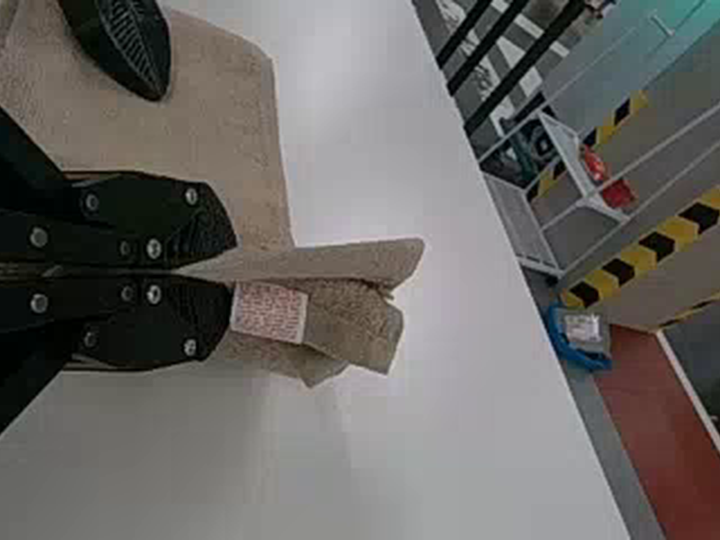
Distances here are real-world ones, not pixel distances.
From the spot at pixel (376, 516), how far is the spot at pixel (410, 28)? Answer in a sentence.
A straight line from the spot at pixel (376, 516) to the spot at pixel (410, 28) would be 0.695 m long.

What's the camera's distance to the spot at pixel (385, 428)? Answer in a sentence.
The camera sees the spot at pixel (385, 428) at a depth of 0.305 m.

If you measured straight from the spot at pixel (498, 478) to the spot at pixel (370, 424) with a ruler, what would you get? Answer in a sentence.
In the real scene, the spot at pixel (498, 478) and the spot at pixel (370, 424) are separated by 0.103 m, point to point.

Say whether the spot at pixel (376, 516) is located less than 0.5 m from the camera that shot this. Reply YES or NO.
YES.

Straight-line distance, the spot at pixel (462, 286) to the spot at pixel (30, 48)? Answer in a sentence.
The Euclidean distance from the spot at pixel (462, 286) to the spot at pixel (30, 48) measures 0.351 m.

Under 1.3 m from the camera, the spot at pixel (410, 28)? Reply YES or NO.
YES.

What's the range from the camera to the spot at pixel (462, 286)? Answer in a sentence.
The camera is separated from the spot at pixel (462, 286) by 0.433 m.

